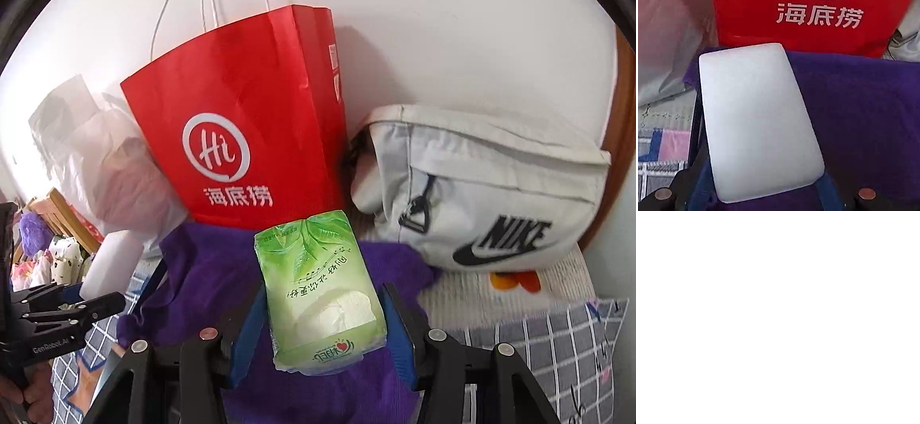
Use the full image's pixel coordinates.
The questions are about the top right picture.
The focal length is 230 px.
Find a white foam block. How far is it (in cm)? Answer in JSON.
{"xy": [757, 122], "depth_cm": 10.4}
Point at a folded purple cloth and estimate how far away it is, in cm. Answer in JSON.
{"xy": [879, 116], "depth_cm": 26.6}
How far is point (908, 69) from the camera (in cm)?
28.1
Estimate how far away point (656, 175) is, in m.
0.211
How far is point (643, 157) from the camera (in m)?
0.220
